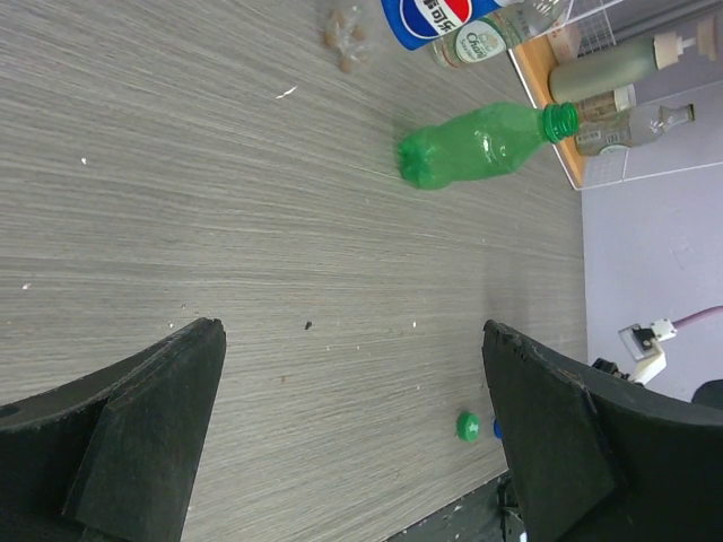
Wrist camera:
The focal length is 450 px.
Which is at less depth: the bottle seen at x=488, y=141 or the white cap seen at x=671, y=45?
the bottle
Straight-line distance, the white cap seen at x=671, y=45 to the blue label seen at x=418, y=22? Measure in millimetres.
492 millimetres
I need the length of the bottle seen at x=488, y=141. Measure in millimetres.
156 millimetres
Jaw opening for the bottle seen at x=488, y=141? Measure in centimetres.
5.7 centimetres
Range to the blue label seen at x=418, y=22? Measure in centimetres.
32.1 centimetres
